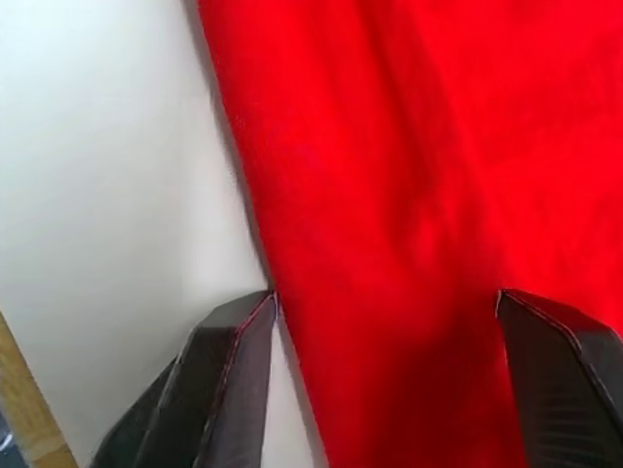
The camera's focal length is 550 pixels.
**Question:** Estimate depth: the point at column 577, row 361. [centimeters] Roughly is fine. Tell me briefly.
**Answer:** Estimated at 7 centimetres.

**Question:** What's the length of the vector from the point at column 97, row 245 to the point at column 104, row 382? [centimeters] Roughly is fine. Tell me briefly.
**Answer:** 2 centimetres or so.

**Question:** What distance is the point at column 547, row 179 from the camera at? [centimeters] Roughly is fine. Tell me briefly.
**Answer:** Estimated at 10 centimetres.

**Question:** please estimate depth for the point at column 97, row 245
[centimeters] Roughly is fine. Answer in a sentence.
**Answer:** I'd say 10 centimetres.

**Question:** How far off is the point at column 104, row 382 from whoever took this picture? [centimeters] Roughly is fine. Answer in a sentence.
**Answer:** That's 9 centimetres.

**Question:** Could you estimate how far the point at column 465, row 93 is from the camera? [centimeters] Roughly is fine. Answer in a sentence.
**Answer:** It's about 10 centimetres away.

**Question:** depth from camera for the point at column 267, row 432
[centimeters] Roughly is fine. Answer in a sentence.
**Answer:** The point at column 267, row 432 sits about 10 centimetres away.

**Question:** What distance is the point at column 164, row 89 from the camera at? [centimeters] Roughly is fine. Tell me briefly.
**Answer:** Somewhere near 10 centimetres.

